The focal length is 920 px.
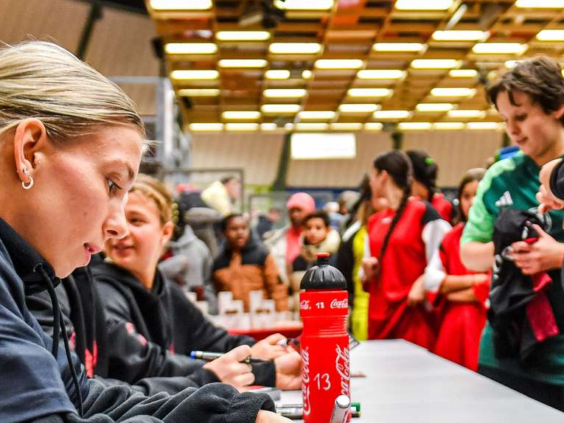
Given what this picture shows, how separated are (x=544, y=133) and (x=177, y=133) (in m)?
12.3

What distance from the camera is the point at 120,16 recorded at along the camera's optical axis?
59.2ft

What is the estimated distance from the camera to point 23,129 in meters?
1.09

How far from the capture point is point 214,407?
116 cm

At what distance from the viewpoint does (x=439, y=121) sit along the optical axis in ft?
63.7

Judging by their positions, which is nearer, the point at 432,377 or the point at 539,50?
the point at 432,377

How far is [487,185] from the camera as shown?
2722 mm

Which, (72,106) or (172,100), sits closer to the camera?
(72,106)

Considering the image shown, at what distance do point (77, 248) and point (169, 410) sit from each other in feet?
0.87

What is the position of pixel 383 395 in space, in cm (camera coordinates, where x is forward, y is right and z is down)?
(175, 19, 35)

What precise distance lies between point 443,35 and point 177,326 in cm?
901

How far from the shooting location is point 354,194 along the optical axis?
14.1m

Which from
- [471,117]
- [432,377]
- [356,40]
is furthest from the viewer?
[471,117]

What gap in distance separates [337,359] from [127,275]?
1473 mm

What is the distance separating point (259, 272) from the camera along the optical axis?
668cm

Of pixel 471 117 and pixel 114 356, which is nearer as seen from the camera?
pixel 114 356

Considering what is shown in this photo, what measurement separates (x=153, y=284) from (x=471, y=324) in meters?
1.21

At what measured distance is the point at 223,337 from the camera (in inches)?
129

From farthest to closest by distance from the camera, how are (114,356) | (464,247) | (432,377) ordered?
(464,247) → (114,356) → (432,377)

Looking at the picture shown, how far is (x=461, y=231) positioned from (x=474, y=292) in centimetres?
57

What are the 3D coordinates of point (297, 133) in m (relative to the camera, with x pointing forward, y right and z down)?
(20.07, 0.36, -1.67)

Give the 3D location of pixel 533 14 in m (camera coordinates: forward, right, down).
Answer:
(10.58, 2.94, -2.33)

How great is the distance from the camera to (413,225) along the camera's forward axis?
3.89m
